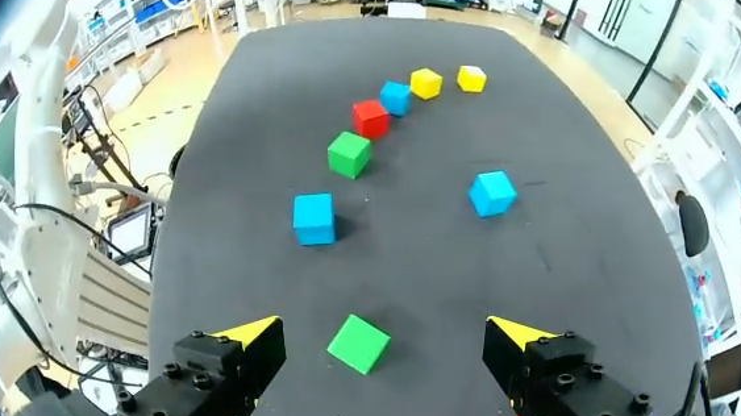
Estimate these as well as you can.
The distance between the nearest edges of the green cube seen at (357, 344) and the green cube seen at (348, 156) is 136 mm.
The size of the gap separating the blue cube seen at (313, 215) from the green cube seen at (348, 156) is 45 mm.
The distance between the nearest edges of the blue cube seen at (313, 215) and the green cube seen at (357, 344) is 68 mm.
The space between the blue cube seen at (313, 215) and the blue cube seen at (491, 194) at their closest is 127 mm.
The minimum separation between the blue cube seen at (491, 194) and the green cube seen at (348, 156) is 102 mm.
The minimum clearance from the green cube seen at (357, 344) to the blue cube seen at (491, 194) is 142 mm.
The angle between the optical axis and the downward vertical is 34 degrees.
